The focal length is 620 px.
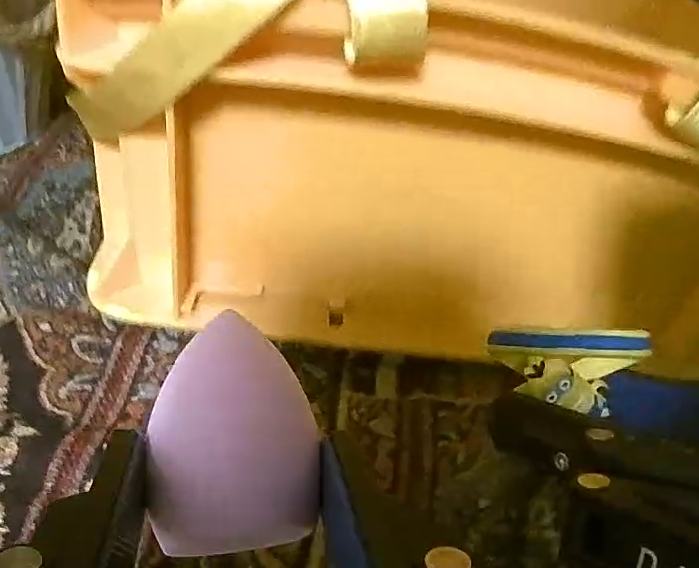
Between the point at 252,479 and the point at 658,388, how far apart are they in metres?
0.14

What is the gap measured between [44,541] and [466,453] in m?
0.17

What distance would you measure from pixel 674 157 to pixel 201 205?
16.8cm

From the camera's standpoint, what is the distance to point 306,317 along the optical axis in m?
0.24

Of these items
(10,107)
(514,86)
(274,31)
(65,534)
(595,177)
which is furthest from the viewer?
(10,107)

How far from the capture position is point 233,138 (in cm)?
19.0

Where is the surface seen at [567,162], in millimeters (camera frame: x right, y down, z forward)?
(75, -40, 196)

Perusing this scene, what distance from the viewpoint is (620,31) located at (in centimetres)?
31.5

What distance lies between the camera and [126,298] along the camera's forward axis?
0.22 m

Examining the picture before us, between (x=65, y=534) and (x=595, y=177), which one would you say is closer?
(x=65, y=534)

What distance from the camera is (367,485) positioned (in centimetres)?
9.7

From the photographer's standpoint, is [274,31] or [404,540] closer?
[404,540]

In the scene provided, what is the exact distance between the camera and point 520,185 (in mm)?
203

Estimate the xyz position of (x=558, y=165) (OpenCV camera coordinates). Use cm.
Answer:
(7.2, -3.9, 19.6)

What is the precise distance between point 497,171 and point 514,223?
0.02 metres

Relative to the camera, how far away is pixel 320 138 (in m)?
0.19

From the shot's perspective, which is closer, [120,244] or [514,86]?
[514,86]

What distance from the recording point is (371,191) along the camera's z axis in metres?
0.21

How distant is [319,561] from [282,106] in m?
0.14

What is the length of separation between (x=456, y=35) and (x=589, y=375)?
0.354ft

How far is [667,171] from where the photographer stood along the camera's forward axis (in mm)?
195

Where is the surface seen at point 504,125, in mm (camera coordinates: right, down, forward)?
(50, -50, 186)

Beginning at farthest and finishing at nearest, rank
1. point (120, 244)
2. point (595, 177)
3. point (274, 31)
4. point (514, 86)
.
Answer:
point (120, 244) > point (595, 177) > point (514, 86) > point (274, 31)
